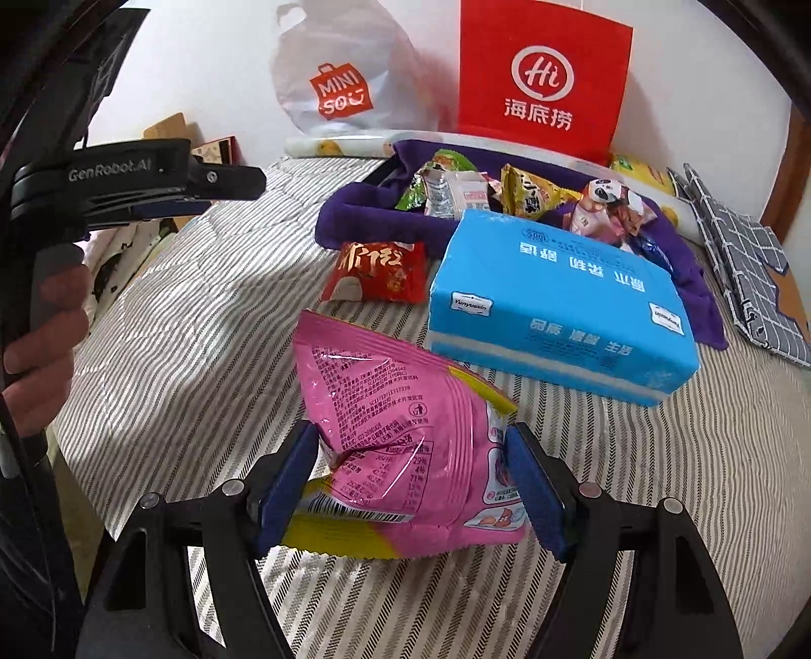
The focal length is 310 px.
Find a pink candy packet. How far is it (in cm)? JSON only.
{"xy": [412, 442], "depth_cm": 10.0}
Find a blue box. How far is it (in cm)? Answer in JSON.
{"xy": [525, 298], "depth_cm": 13.5}
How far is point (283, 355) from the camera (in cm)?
18.5
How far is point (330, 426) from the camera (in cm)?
10.6
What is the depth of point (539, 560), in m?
0.112
